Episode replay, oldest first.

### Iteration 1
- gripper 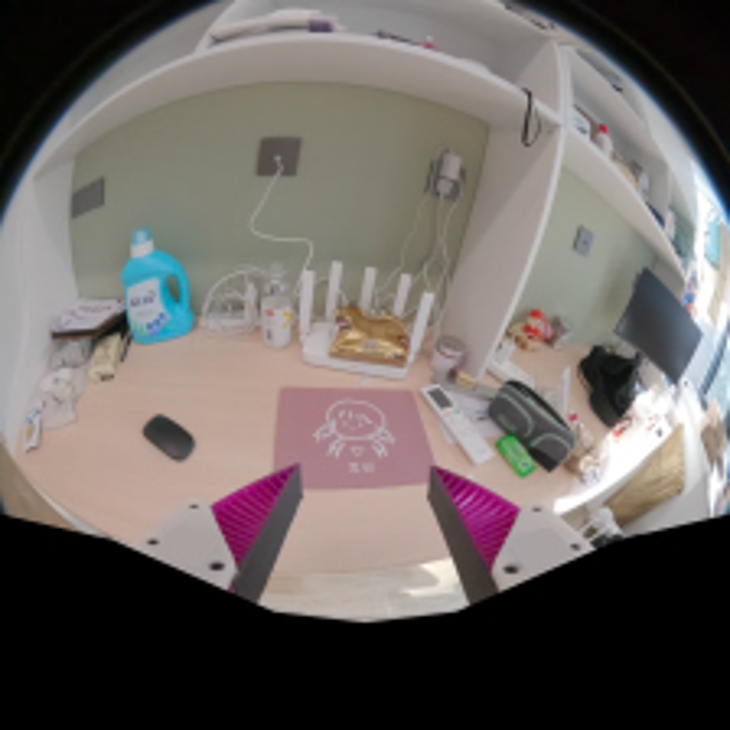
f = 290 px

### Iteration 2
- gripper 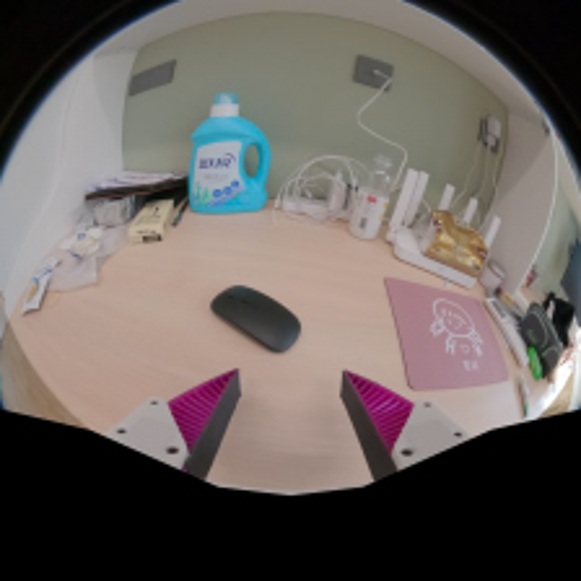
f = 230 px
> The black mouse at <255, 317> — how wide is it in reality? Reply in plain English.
I'd estimate 5.1 centimetres.
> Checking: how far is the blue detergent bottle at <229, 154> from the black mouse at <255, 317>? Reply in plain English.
Looks like 34.1 centimetres.
